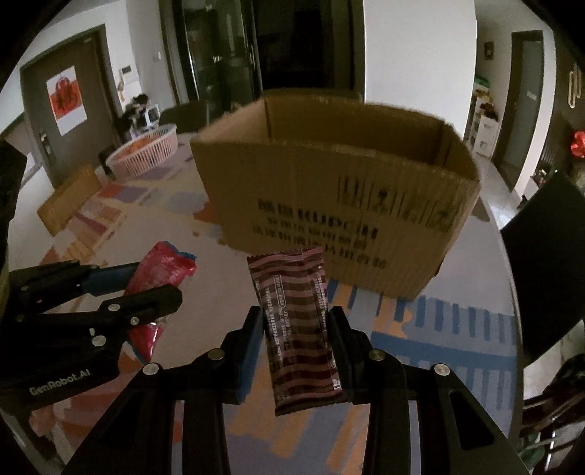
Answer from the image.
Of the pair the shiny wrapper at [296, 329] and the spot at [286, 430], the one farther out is the spot at [286, 430].
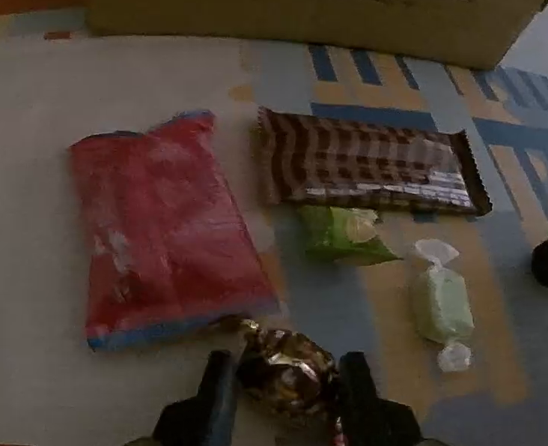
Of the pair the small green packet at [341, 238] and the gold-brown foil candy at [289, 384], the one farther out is the small green packet.
